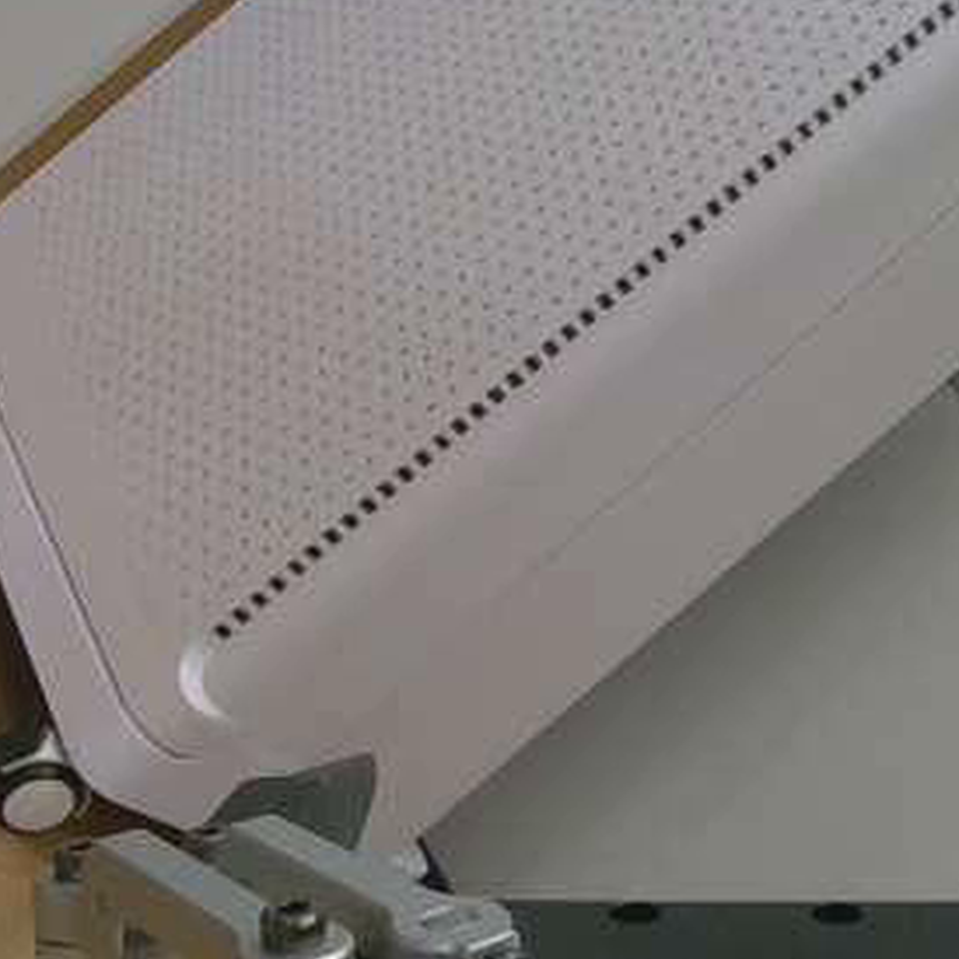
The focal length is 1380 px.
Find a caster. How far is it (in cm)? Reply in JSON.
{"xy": [33, 789], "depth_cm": 78.5}
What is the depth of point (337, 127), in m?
0.973
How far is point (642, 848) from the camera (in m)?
1.150
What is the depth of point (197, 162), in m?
1.022
